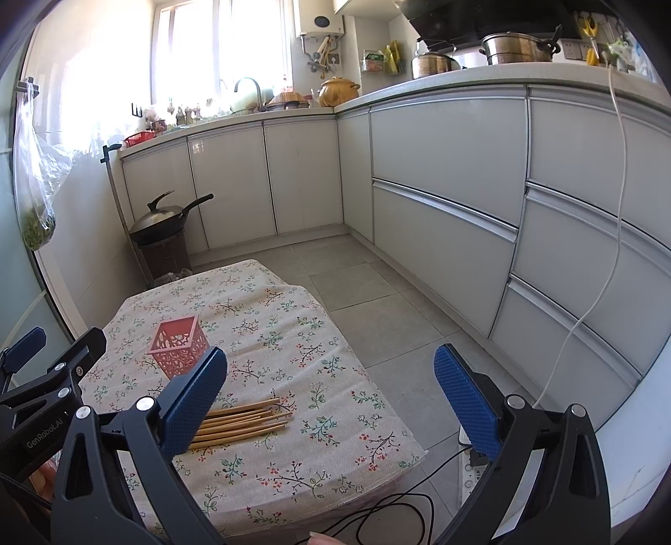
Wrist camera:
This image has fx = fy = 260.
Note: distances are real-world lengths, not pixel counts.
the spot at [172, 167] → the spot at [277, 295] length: 103.3 cm
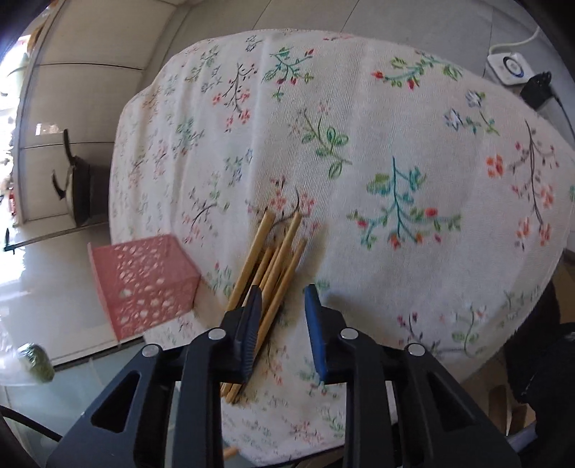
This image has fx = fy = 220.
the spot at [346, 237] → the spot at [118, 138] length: 50.8 cm
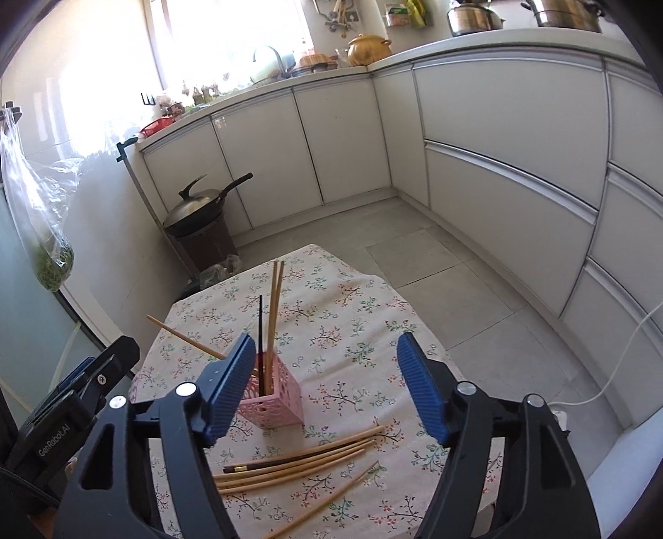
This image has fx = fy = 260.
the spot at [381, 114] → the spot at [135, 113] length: 130.4 cm
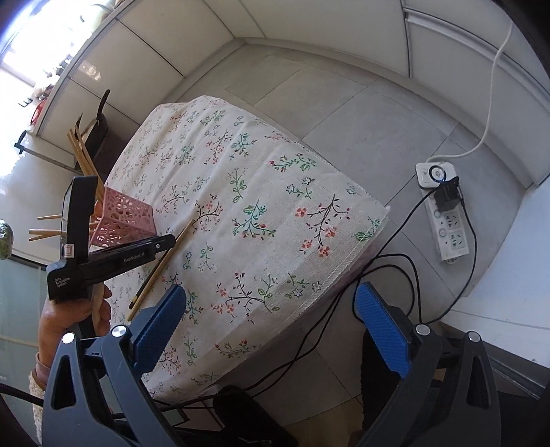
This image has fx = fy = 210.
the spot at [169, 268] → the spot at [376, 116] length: 60.0 cm
